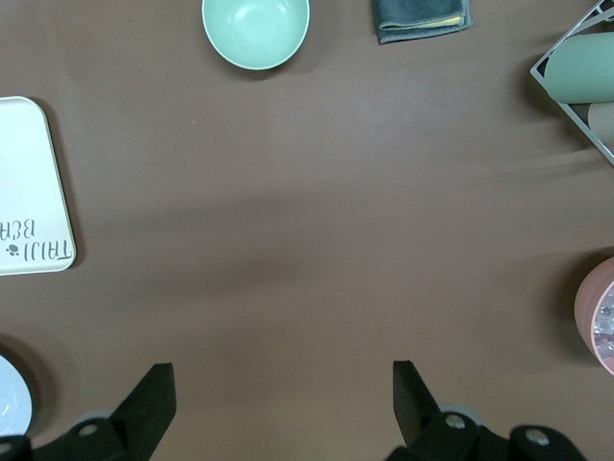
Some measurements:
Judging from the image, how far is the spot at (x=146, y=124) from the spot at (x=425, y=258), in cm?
approx 46.6 centimetres
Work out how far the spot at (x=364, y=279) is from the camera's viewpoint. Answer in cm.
Maybe 58.3 centimetres.
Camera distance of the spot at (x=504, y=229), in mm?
558 millimetres.
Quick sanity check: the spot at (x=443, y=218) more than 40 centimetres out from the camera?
Yes
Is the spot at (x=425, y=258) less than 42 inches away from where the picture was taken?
Yes
